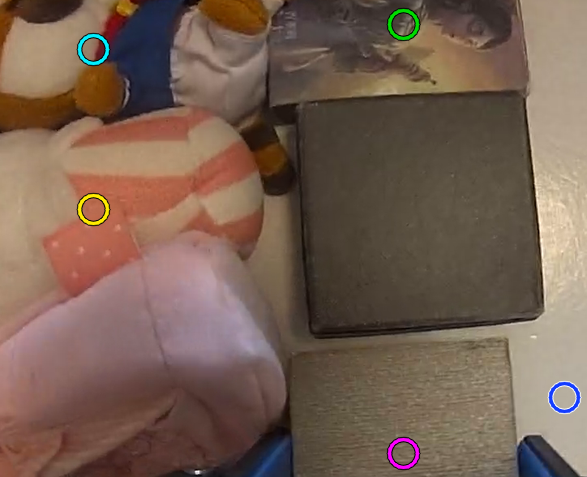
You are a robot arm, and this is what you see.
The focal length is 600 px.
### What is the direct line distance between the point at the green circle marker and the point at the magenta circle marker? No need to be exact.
13 centimetres.

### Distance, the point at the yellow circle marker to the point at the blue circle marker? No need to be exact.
17 centimetres.

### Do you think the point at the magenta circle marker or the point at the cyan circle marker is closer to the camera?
The point at the magenta circle marker.

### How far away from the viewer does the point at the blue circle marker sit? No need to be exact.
20 centimetres.

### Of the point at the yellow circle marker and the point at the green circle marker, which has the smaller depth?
The point at the yellow circle marker.

